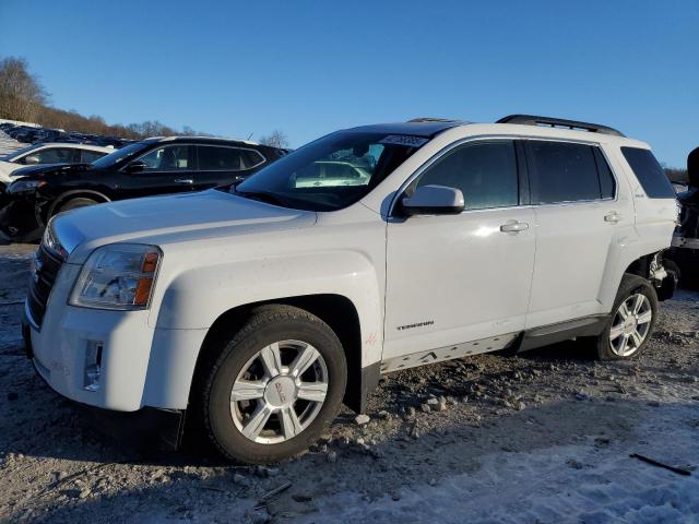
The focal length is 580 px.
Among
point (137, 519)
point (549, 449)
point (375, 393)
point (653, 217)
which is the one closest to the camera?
point (137, 519)

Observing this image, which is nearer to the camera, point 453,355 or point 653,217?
point 453,355

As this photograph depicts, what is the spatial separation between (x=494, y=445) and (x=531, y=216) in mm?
1539

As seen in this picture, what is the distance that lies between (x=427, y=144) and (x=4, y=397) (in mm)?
3068

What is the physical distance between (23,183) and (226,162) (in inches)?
116

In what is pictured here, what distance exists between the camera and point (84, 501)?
2650mm

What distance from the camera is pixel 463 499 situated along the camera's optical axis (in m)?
2.79

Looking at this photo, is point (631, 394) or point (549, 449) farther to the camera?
point (631, 394)

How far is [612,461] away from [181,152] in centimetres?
765

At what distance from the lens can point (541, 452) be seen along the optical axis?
131 inches

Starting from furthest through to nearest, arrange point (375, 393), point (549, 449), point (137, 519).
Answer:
point (375, 393) → point (549, 449) → point (137, 519)

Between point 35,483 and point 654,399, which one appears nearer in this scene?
point 35,483

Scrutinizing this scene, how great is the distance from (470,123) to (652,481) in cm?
239

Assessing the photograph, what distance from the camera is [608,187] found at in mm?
4621

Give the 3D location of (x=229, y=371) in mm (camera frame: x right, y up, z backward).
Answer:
(-579, -531, -2789)

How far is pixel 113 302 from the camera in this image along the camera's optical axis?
2.66 meters

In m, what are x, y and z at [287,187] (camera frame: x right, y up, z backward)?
(-0.42, 0.51, -3.91)

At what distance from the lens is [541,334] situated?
4168 millimetres

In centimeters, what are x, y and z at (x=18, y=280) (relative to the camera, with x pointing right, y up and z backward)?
(-376, -20, -653)

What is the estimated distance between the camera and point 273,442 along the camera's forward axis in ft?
9.93

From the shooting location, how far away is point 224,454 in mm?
2896

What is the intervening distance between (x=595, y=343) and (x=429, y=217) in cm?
232

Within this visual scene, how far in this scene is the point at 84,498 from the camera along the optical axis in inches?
105
